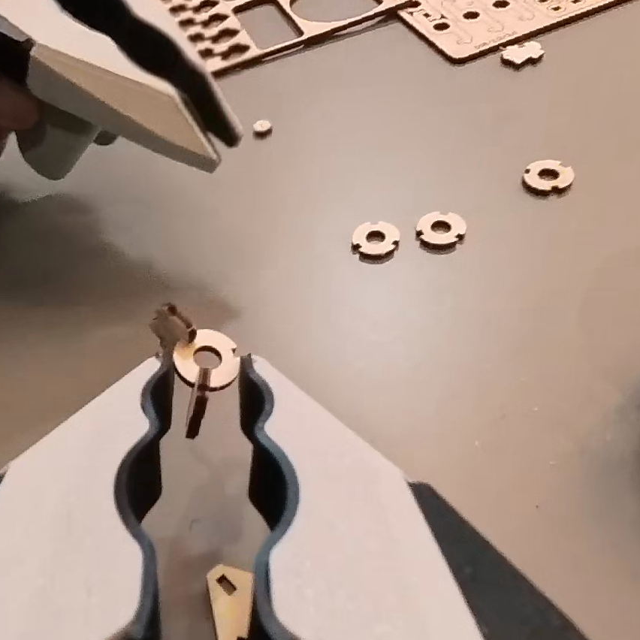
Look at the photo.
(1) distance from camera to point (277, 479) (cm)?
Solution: Roughly 9.9 centimeters from the viewpoint.
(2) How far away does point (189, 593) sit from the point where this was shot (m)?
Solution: Point (189, 593) sits about 0.157 meters away.
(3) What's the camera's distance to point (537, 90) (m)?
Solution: Maybe 0.304 meters.
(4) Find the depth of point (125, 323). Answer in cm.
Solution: I'd estimate 22.4 centimeters.
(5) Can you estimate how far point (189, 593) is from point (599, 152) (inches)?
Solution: I'd say 9.0 inches.
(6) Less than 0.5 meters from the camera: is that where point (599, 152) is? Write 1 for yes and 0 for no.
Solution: 1
